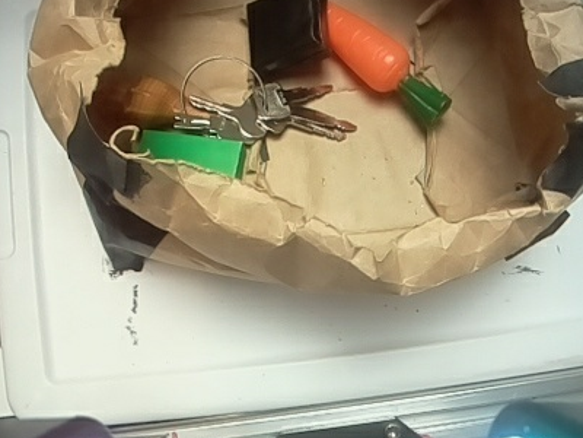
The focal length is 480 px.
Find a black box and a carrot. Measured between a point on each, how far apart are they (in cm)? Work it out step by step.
Black box: at (289, 21), depth: about 27.5 cm
Carrot: at (368, 45), depth: about 27.9 cm
Offset across the image: about 4.8 cm
Depth offset = 27.9 - 27.5 = 0.4 cm
Distance = sqrt(offset across the image^2 + depth offset^2) = sqrt(4.8^2 + 0.4^2) = 4.8 cm
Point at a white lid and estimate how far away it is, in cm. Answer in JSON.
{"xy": [328, 329], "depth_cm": 28.7}
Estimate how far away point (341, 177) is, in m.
0.298
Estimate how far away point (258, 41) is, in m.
0.284
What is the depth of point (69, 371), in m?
0.290
